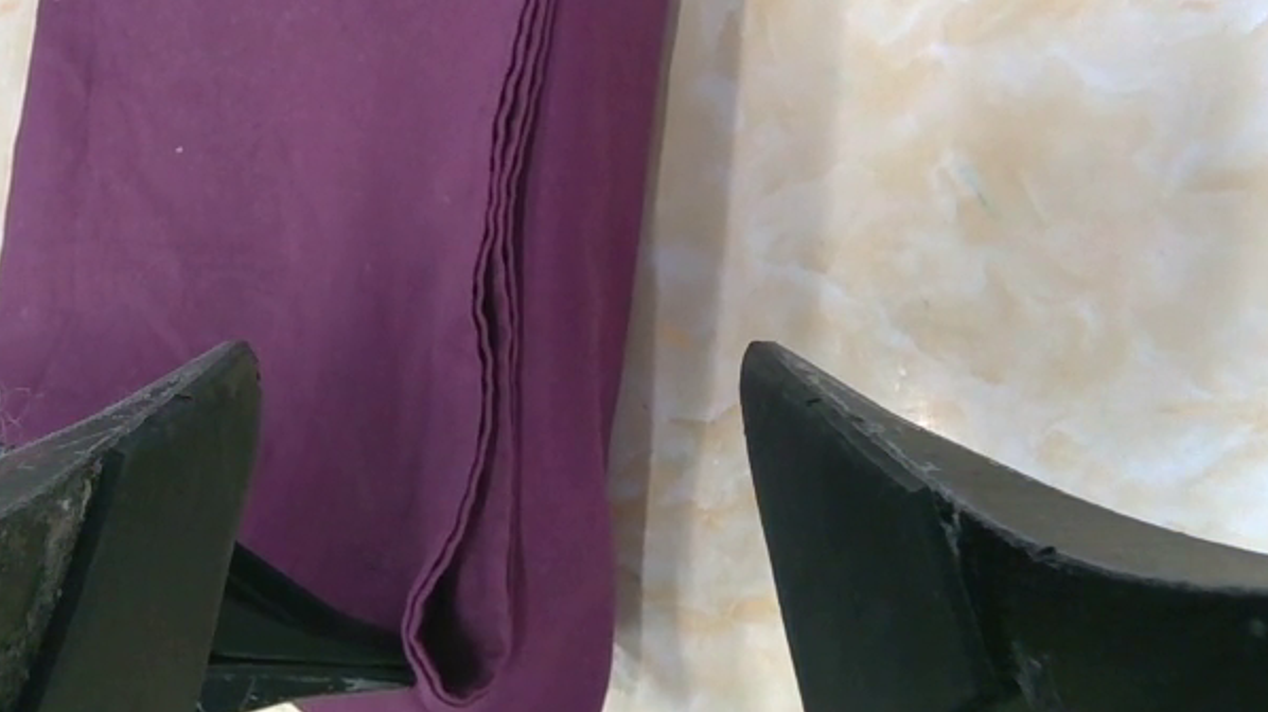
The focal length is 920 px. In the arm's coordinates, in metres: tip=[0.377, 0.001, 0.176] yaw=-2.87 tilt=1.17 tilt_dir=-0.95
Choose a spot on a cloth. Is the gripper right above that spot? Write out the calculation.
Cloth: at (340, 123)
Going straight down, the gripper lands at: (845, 381)
Gap right in the picture ~ -0.161 m
Gap up in the picture ~ 0.096 m
Picture right, in the arm's axes = (cos(yaw), sin(yaw)) = (cos(-2.87), sin(-2.87)) = (-0.963, -0.268)
Picture up, in the arm's axes = (-sin(yaw), cos(yaw)) = (0.268, -0.963)
Move = gap right * picture right + gap up * picture up = -0.161 * (-0.963, -0.268) + 0.096 * (0.268, -0.963) = (0.181, -0.049) m
New position = tip + move = (0.377, 0.001) + (0.181, -0.049) = (0.558, -0.048) m
Distance to move = sqrt(0.181**2 + (-0.049)**2) = 0.188 m
Lined up (within 0.02 m)? 0.188 >= 0.02, so no
